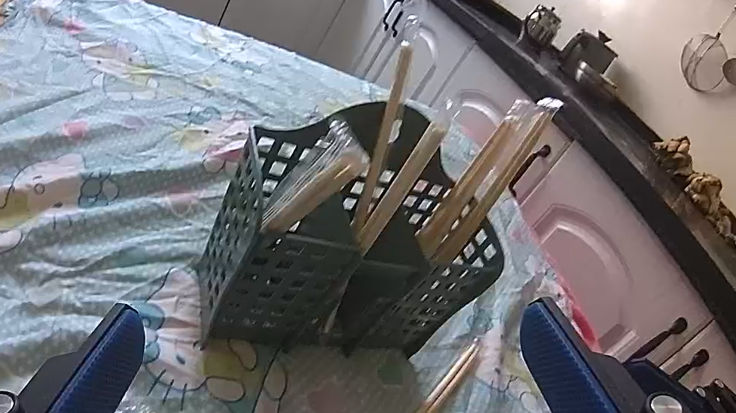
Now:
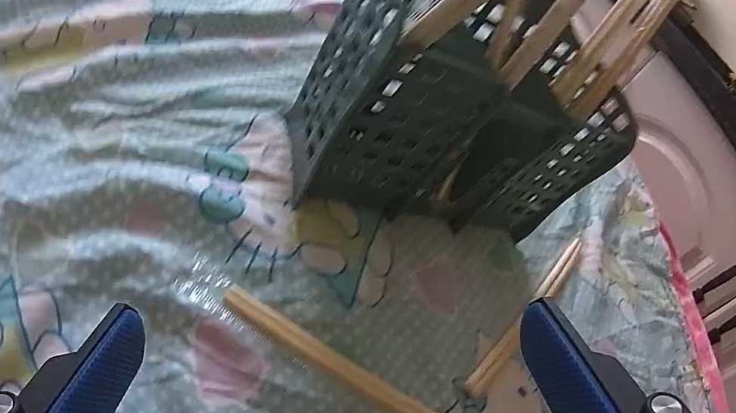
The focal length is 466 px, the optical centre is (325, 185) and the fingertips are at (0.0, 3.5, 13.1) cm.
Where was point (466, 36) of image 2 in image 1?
[332, 209]
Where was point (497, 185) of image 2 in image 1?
[375, 318]
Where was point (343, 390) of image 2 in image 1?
out of view
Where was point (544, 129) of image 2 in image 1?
[405, 275]
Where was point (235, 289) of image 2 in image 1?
out of view
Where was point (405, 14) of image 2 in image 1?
[264, 209]
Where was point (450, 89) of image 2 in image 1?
[312, 257]
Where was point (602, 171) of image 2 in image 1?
[480, 290]
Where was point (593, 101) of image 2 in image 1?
[465, 234]
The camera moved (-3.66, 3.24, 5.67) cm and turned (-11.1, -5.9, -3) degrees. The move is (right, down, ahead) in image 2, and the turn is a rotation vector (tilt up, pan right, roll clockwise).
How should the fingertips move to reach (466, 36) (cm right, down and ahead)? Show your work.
In image 1: (332, 209)
Lens distortion: too large to triangulate
Estimated depth ≈ 22.2 cm
Right of the camera ≈ 7.2 cm
Down from the camera ≈ -7.6 cm
From the fingertips = (right, down, depth) − fingertips = (7.2, -7.6, 22.2) − (0.0, 3.5, 13.1) = (7.2, -11.1, 9.1) cm
Is that point where the fingertips would close? no
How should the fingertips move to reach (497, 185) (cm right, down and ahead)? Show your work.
In image 1: (375, 318)
Lens distortion: too large to triangulate
Estimated depth ≈ 25.8 cm
Right of the camera ≈ 10.0 cm
Down from the camera ≈ 0.0 cm
From the fingertips = (right, down, depth) − fingertips = (10.0, 0.0, 25.8) − (0.0, 3.5, 13.1) = (10.0, -3.5, 12.7) cm
Is that point where the fingertips would close? no
